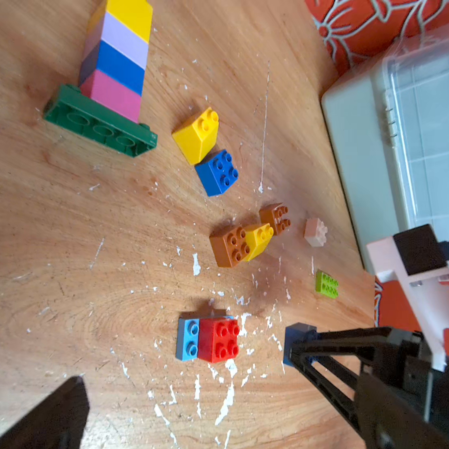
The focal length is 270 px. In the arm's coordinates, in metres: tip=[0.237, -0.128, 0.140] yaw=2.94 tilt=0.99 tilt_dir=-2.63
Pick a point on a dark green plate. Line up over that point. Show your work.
Dark green plate: pixel (102, 126)
Where the gripper would land: (75, 333)
Gap right in the picture ≈ 0.001 m
Gap up in the picture ≈ 0.125 m
Picture right, in the arm's axes = (cos(yaw), sin(yaw)) = (cos(2.94), sin(2.94)) = (-0.980, 0.200)
Picture up, in the arm's axes = (-sin(yaw), cos(yaw)) = (-0.200, -0.980)
Move = gap right * picture right + gap up * picture up = 0.001 * (-0.980, 0.200) + 0.125 * (-0.200, -0.980) = (-0.026, -0.122) m
Goal = tip + move = (0.237, -0.128) + (-0.026, -0.122) = (0.211, -0.250) m
Distance to move = sqrt((-0.026)^2 + (-0.122)^2) = 0.125 m
Lined up before moving (within 0.02 m)? 0.125 >= 0.02, so no
